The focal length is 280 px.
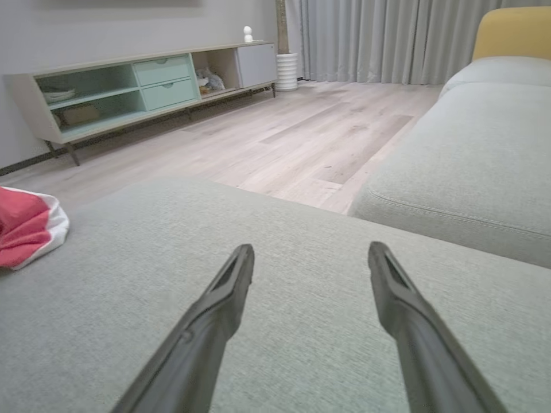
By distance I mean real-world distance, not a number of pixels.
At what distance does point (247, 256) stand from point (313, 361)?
12.0 cm

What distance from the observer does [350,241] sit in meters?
0.295

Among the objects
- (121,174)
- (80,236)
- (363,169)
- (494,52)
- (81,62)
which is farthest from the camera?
(494,52)

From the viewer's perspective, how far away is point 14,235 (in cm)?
33.7

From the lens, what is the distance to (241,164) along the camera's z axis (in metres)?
1.528

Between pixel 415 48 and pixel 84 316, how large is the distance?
11.931 ft

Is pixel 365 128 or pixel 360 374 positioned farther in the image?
pixel 365 128

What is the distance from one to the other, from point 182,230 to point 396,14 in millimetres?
3567

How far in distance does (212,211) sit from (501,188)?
1.385 feet

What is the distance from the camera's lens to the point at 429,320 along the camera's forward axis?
0.067 m

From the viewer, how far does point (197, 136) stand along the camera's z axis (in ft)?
6.746

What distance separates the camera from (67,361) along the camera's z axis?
0.210 meters

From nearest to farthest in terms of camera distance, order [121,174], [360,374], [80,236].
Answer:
1. [360,374]
2. [80,236]
3. [121,174]

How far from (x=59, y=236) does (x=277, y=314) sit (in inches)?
11.97

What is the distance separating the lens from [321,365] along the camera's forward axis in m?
0.174

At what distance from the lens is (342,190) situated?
1175 millimetres

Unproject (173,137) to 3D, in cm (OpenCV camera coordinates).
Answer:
(-69.7, -46.9, 208.4)

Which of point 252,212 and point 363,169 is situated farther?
point 363,169

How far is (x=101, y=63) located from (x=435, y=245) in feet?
6.827

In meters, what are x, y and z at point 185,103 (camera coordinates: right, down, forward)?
(-0.653, -0.753, 2.226)

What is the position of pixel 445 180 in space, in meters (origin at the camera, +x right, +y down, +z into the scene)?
(0.271, -0.042, 0.431)

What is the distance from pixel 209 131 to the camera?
6.989 feet

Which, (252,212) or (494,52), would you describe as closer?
(252,212)
